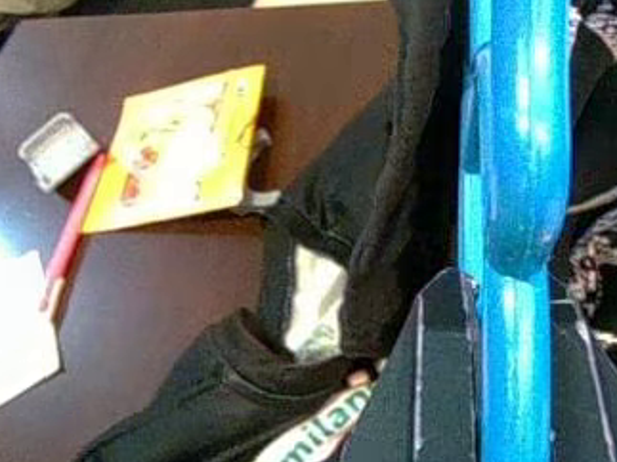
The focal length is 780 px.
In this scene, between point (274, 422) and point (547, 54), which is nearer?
point (547, 54)

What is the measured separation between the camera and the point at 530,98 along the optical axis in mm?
61

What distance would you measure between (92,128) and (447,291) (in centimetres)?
58.0

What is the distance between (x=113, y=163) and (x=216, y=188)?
0.373ft

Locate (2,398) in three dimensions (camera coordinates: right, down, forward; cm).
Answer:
(-19.2, 10.6, 52.6)

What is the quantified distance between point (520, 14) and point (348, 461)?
0.045 m

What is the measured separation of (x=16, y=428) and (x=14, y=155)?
24.2cm

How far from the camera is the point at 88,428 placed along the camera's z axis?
0.486 metres

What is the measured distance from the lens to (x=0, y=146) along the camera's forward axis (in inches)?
26.47

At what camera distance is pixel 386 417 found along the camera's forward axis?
7.8 centimetres

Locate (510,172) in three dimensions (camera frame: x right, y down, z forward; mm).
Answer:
(17, -5, 62)

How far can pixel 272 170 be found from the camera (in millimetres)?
533

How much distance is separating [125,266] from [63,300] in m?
0.047

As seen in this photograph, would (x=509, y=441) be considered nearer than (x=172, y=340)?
Yes

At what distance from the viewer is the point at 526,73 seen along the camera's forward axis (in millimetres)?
61

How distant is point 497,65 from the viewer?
0.063 metres

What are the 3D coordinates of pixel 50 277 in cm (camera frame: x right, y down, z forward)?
(-17.5, 3.1, 56.2)

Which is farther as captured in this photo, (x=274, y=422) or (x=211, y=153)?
(x=211, y=153)

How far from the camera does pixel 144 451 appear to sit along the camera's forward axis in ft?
1.278

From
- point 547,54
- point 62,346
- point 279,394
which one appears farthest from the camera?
point 62,346

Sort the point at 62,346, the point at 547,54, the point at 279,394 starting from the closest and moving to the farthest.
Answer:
the point at 547,54
the point at 279,394
the point at 62,346

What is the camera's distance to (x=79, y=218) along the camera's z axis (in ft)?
1.902
